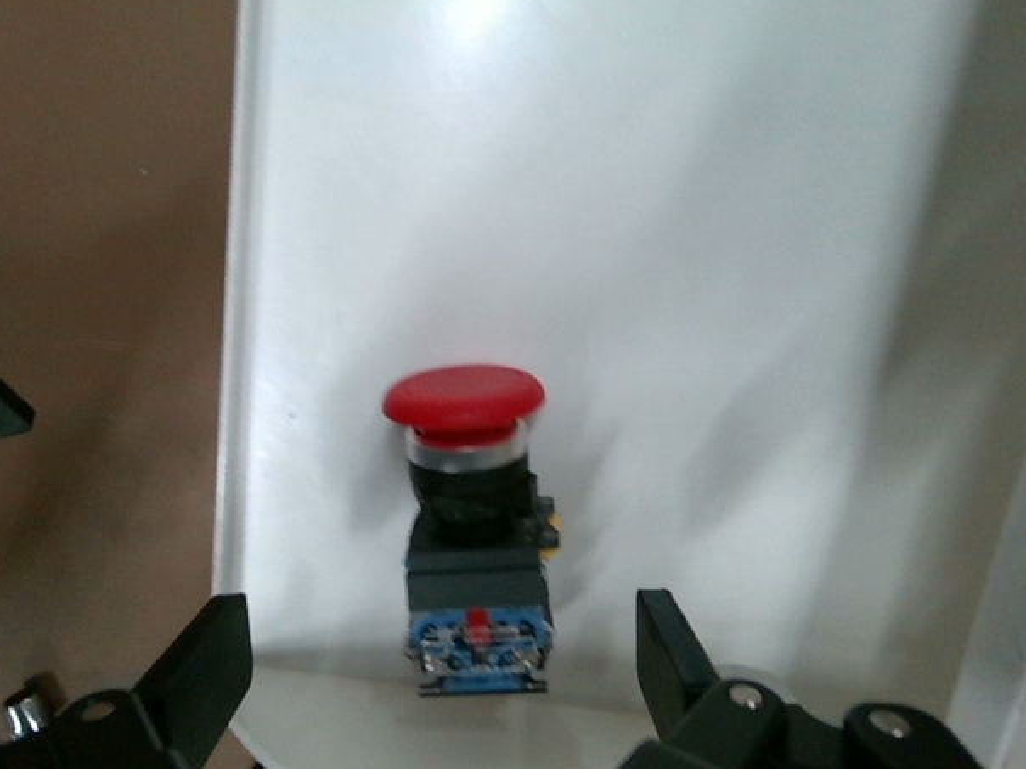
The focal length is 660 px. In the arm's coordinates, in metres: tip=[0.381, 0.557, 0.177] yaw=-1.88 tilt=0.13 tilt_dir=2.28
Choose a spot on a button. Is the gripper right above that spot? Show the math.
Button: at (469, 498)
Where the gripper would land: (470, 472)
Offset right in the image ≈ -0.001 m
Offset up in the image ≈ -0.011 m
Image right, in the arm's axes = (cos(yaw), sin(yaw)) = (cos(-1.88), sin(-1.88)) = (-0.304, -0.953)
Image up, in the arm's axes = (-sin(yaw), cos(yaw)) = (0.953, -0.304)
Move = offset right × image right + offset up × image up = -0.001 × (-0.304, -0.953) + (-0.011) × (0.953, -0.304) = (-0.010, 0.004) m
New position = tip + move = (0.381, 0.557) + (-0.010, 0.004) = (0.371, 0.561) m
Length of the move = √((-0.010)² + 0.004²) = 0.011 m
Lined up (within 0.02 m)? 0.011 < 0.02, so yes
